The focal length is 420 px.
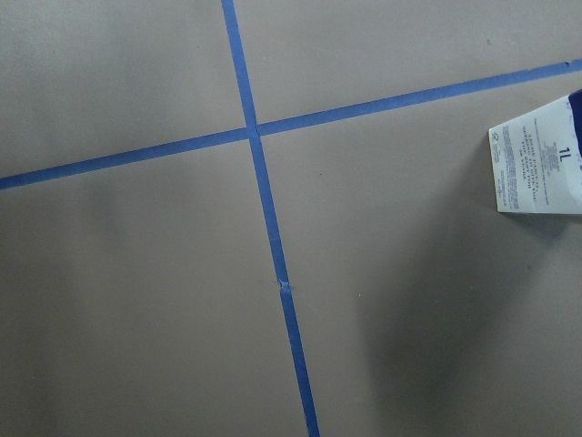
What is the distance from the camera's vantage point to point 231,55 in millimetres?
353

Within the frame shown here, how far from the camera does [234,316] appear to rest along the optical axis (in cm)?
36.6

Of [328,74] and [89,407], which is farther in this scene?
[89,407]

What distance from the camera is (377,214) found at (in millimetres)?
356

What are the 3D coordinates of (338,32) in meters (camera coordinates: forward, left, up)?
(0.349, -0.039, 0.156)

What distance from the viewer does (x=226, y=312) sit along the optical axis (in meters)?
0.366

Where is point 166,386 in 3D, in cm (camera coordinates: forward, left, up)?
(37.1, 10.9, -14.5)

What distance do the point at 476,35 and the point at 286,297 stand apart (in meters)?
0.268

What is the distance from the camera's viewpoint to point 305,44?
13.80 inches

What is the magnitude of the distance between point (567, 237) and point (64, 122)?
0.436m

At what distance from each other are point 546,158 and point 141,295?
12.85 inches

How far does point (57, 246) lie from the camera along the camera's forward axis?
0.368 meters

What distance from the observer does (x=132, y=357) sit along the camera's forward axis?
0.371 metres

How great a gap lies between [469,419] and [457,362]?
2.01 inches

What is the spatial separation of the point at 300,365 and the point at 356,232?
0.409ft

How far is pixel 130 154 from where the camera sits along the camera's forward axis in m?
0.361

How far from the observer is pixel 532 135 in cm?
28.2

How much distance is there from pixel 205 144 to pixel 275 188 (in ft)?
0.231

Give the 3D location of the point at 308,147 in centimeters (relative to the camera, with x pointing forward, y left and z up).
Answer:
(35.5, -1.5, 6.1)

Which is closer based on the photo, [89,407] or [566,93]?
[566,93]
